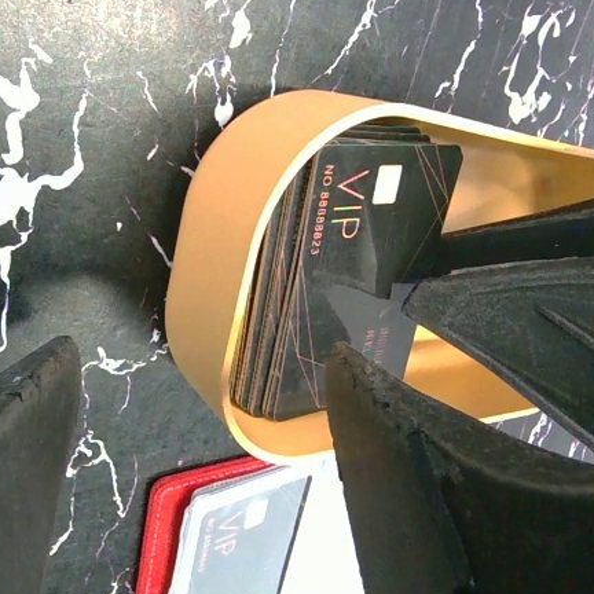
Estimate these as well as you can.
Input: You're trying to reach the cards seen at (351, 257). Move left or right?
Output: Right
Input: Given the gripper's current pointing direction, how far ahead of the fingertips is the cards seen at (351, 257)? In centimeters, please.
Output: 3.1 cm
